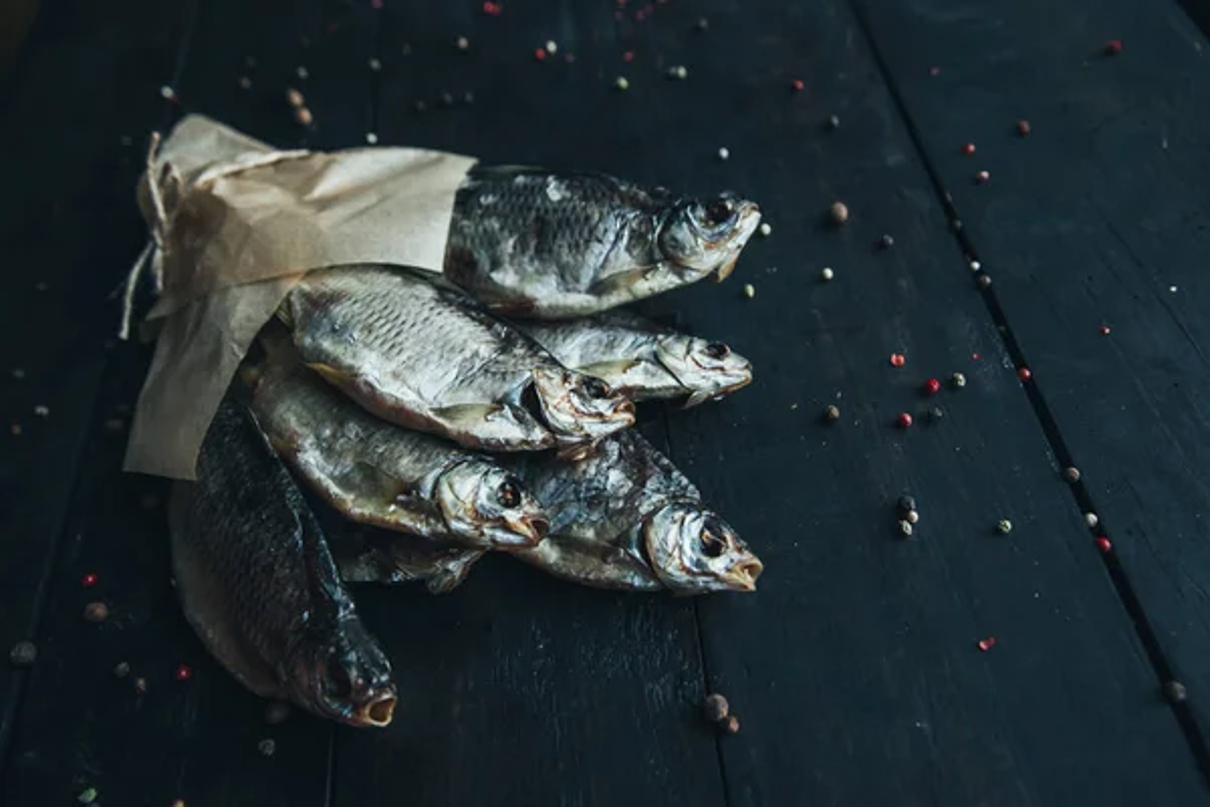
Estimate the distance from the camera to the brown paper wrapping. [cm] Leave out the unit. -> 64
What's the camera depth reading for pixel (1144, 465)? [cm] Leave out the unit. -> 64
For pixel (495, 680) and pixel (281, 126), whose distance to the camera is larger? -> pixel (281, 126)
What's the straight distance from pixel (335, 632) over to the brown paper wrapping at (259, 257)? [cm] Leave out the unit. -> 17
